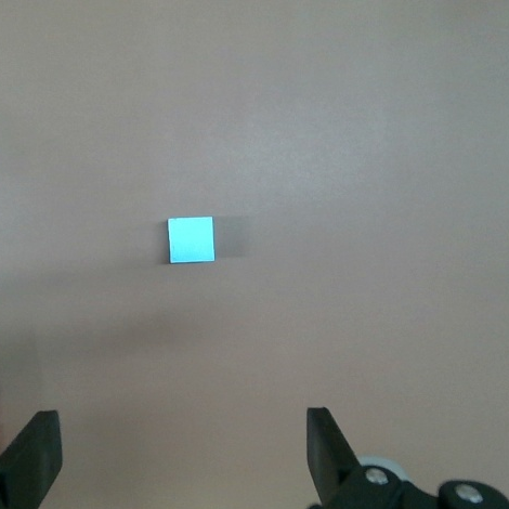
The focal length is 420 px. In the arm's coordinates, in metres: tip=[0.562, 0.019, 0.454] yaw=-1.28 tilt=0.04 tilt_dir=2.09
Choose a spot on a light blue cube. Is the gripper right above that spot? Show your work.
Light blue cube: at (191, 239)
Spot straight below the gripper: (213, 263)
Error right in the picture ~ -0.028 m
Error up in the picture ~ 0.040 m
Picture right, in the arm's axes = (cos(yaw), sin(yaw)) = (cos(-1.28), sin(-1.28)) = (0.287, -0.958)
Picture up, in the arm's axes = (-sin(yaw), cos(yaw)) = (0.958, 0.287)
Move = error right * picture right + error up * picture up = -0.028 * (0.287, -0.958) + 0.040 * (0.958, 0.287) = (0.030, 0.038) m
Goal = tip + move = (0.562, 0.019) + (0.030, 0.038) = (0.592, 0.057) m
Distance to move = sqrt(0.030**2 + 0.038**2) = 0.048 m
Lined up (within 0.02 m)? 0.048 >= 0.02, so no
